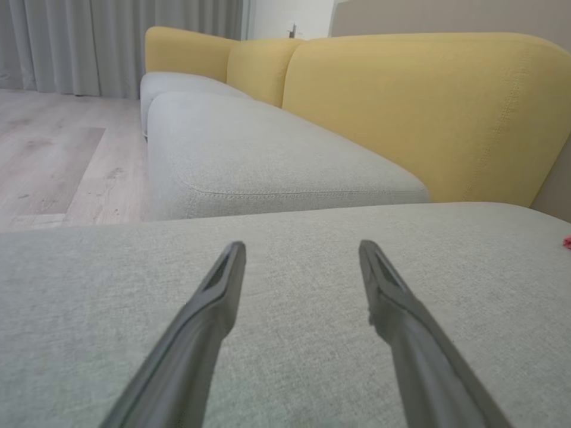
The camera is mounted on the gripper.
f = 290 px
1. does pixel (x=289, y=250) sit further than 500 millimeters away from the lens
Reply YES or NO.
NO
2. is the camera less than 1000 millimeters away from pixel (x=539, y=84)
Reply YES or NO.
YES
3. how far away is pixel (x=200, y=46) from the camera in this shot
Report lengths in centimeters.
I'd estimate 231.9 centimeters.
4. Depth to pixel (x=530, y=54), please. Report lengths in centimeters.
53.6 centimeters or so.
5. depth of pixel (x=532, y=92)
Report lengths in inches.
The camera is 21.4 inches from pixel (x=532, y=92).
